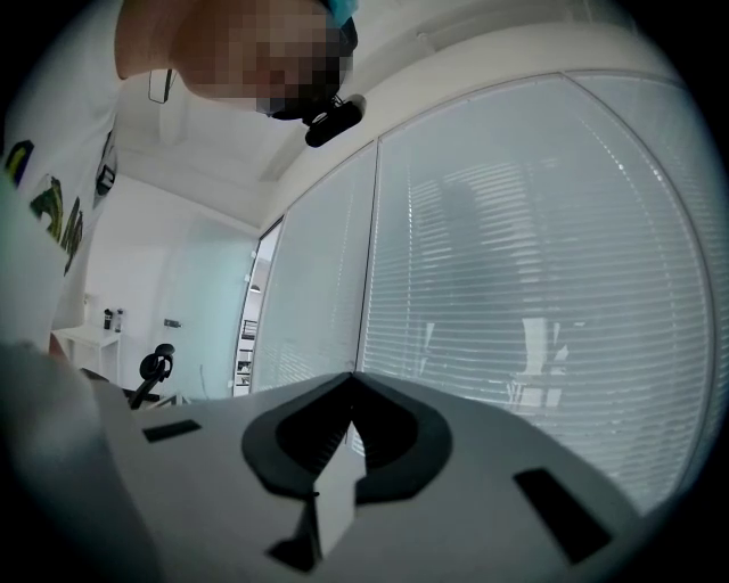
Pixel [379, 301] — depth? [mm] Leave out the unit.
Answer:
597
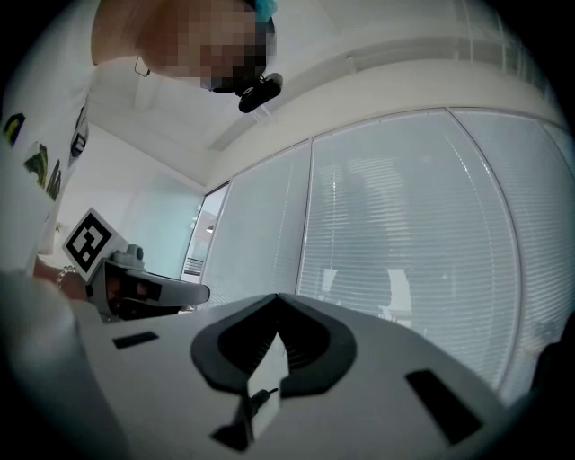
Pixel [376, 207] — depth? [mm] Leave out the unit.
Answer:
586
